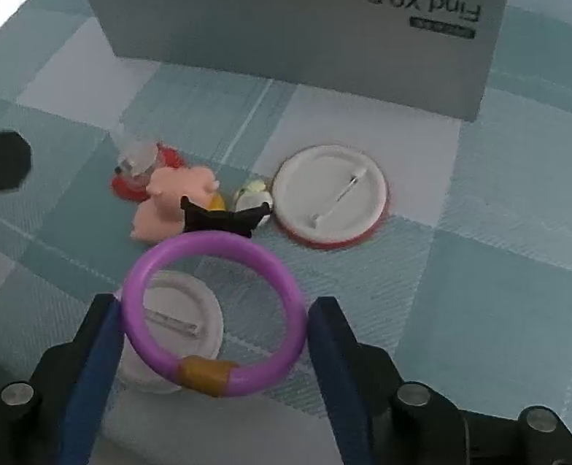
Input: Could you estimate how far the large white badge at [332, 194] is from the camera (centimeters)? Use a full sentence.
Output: In this image, the depth of the large white badge at [332, 194] is roughly 15.8 cm.
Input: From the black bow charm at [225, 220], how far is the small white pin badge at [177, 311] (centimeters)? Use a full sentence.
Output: In the real scene, the black bow charm at [225, 220] and the small white pin badge at [177, 311] are separated by 3.4 cm, point to point.
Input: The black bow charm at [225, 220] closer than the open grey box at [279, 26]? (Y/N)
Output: Y
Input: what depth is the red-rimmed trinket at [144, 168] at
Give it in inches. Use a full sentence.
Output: The range from the camera to the red-rimmed trinket at [144, 168] is 6.2 in.
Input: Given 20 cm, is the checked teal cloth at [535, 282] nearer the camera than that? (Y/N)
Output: Y
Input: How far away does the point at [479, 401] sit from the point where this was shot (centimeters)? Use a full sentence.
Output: Measured from the camera, the point at [479, 401] is 12.2 cm away.
